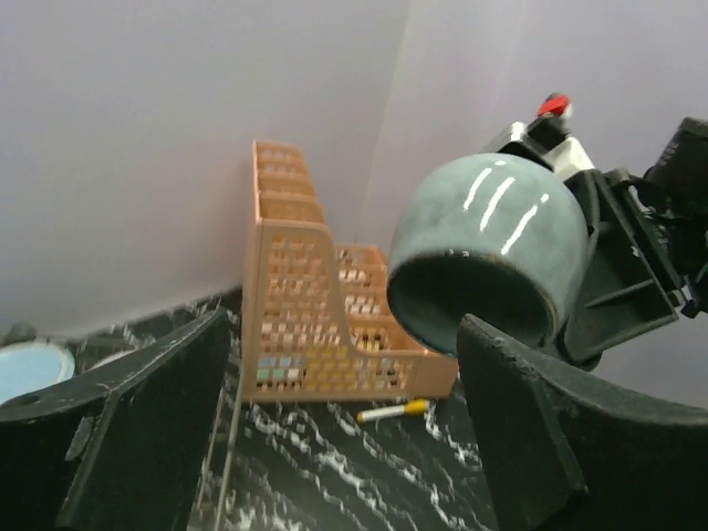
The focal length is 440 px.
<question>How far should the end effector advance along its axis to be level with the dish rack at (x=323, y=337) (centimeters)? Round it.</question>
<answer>The dish rack at (x=323, y=337): 22 centimeters.</answer>
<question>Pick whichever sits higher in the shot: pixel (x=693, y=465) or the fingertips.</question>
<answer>In the shot, the fingertips appear higher than pixel (x=693, y=465).</answer>
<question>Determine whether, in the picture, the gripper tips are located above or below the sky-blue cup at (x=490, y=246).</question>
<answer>In the picture, the gripper tips are below the sky-blue cup at (x=490, y=246).</answer>
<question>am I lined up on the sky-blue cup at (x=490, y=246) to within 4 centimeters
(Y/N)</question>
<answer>N</answer>
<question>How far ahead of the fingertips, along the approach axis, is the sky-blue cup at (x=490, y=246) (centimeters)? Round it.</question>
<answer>About 4 centimeters along the axis.</answer>
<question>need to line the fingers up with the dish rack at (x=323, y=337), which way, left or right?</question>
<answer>My answer: left.</answer>
